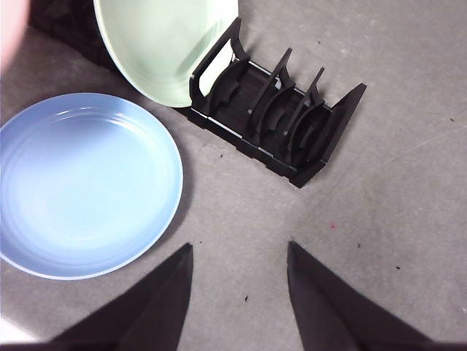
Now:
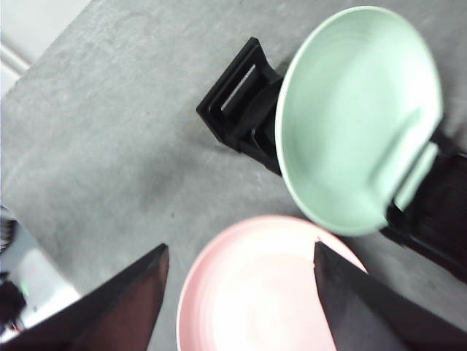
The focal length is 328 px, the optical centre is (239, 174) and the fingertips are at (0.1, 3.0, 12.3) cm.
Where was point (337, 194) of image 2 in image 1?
[151, 73]
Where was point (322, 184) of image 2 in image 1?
[138, 58]
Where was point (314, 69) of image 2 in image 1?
out of view
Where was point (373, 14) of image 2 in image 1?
out of view
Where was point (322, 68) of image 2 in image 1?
out of view
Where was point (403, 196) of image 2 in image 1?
[205, 83]
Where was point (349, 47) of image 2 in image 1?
out of view
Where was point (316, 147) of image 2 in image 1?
[134, 29]
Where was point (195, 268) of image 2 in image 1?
out of view
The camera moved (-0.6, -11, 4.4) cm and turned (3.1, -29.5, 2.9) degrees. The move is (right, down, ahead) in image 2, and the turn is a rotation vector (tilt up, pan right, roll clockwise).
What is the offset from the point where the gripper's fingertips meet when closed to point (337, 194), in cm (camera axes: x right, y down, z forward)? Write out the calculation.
In image 1: (151, 73)
Lens distortion: small
Corrected for the turn = (151, 73) rotated by (-3.1, 29.5, -2.9) degrees = (319, 93)
Parallax in y = 93 - 194 = -101 px
Pixels from centre = 93 - 174 = -81 px
Depth = (focal length × move down - pixels from centre × move ahead) / parallax = (328 × (-11) - (-81) × 4.4) / (-101) = (-3608 - (-356.4)) / (-101) = -3251.6 / (-101) = 32.2 cm
Right of the camera = (x - centre x) × depth / focal length = (337 - 239) × 32.2 / 328 = 9.6 cm
Down from the camera = (y - centre y) × depth / focal length = (194 - 174) × 32.2 / 328 = 2.0 cm
From the fingertips = (right, down, depth) - fingertips = (9.6, 2.0, 32.2) - (0.1, 3.0, 12.3) = (9.5, -1.0, 19.9) cm
Would closing now pinch that exact spot? no
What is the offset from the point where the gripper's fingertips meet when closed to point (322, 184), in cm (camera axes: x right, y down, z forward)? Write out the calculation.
In image 1: (138, 58)
Lens distortion: small
Corrected for the turn = (138, 58) rotated by (-3.1, 29.5, -2.9) degrees = (306, 81)
Parallax in y = 81 - 184 = -103 px
Pixels from centre = 81 - 174 = -93 px
Depth = (focal length × move down - pixels from centre × move ahead) / parallax = (328 × (-11) - (-93) × 4.4) / (-103) = (-3608 - (-409.2)) / (-103) = -3198.8 / (-103) = 31.1 cm
Right of the camera = (x - centre x) × depth / focal length = (322 - 239) × 31.1 / 328 = 7.9 cm
Down from the camera = (y - centre y) × depth / focal length = (184 - 174) × 31.1 / 328 = 0.9 cm
From the fingertips = (right, down, depth) - fingertips = (7.9, 0.9, 31.1) - (0.1, 3.0, 12.3) = (7.8, -2.1, 18.8) cm
Would closing now pinch that exact spot? no
